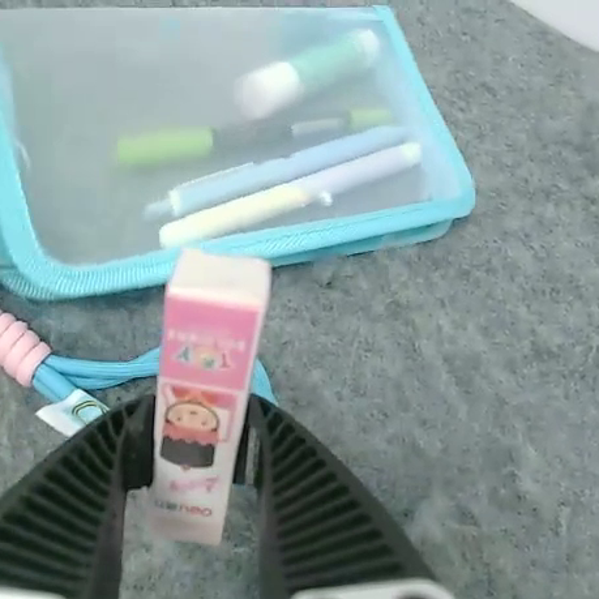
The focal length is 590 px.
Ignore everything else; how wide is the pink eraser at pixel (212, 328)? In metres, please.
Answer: Approximately 0.018 m
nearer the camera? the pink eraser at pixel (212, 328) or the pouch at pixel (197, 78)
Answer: The pink eraser
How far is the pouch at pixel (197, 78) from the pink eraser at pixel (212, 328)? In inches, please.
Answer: Approximately 8.1 in
